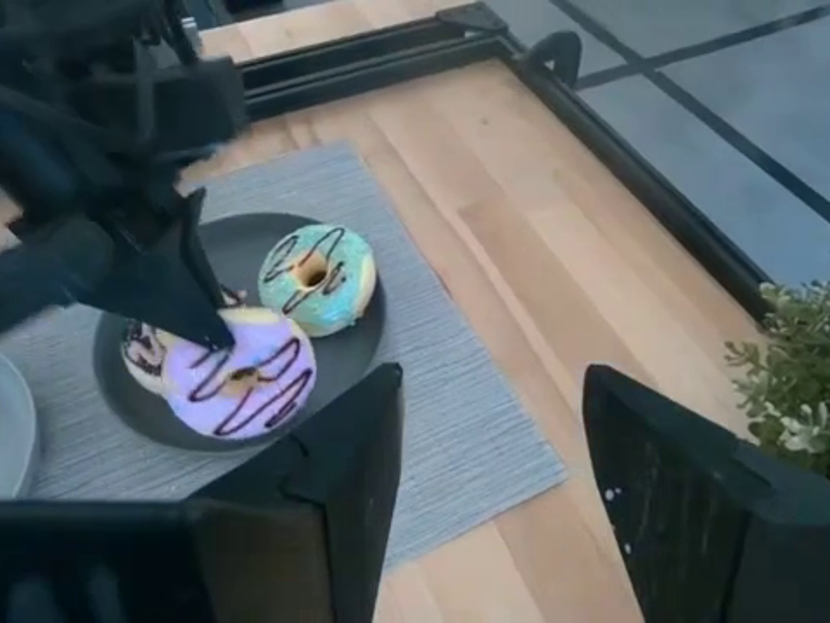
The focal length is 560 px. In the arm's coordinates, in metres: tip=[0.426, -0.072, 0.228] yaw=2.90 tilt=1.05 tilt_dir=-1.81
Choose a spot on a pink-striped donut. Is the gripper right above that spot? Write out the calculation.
Pink-striped donut: at (239, 374)
Going straight down, the gripper lands: below the picture
Offset right in the picture ≈ -0.125 m
Offset up in the picture ≈ 0.120 m
Picture right, in the arm's axes = (cos(yaw), sin(yaw)) = (cos(2.90), sin(2.90)) = (-0.971, 0.239)
Picture up, in the arm's axes = (-sin(yaw), cos(yaw)) = (-0.239, -0.971)
Move = offset right * picture right + offset up * picture up = -0.125 * (-0.971, 0.239) + 0.120 * (-0.239, -0.971) = (0.093, -0.146) m
Goal = tip + move = (0.426, -0.072) + (0.093, -0.146) = (0.519, -0.218) m
Distance to move = sqrt(0.093^2 + (-0.146)^2) = 0.173 m
Lined up (within 0.02 m)? 0.173 >= 0.02, so no
